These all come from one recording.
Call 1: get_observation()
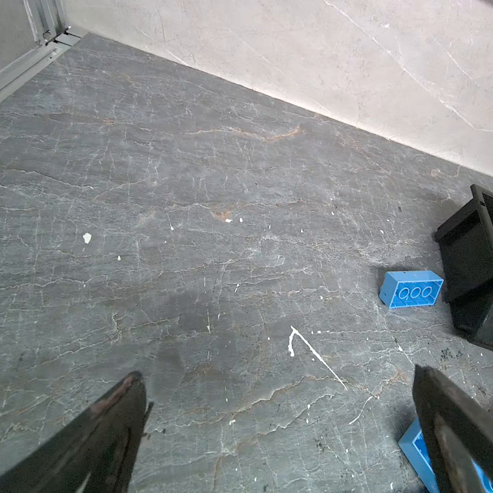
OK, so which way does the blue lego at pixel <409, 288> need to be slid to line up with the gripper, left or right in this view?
left
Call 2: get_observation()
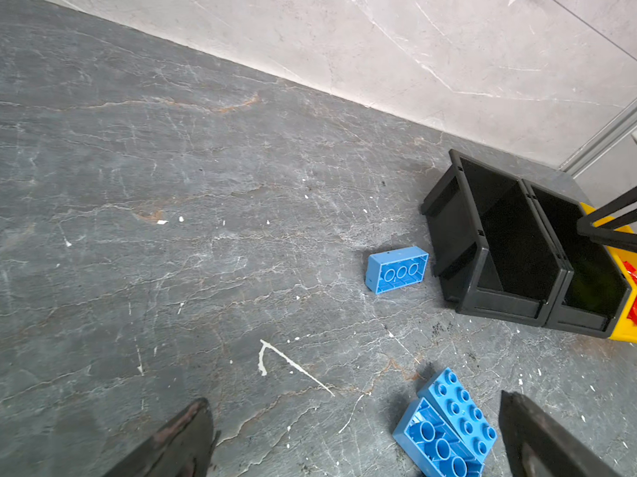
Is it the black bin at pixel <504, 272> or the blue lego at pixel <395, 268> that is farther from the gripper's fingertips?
the black bin
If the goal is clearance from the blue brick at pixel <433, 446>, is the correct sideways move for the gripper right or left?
left
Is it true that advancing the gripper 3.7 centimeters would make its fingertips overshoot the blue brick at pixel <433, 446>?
no
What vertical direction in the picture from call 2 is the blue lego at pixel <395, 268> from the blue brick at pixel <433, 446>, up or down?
up
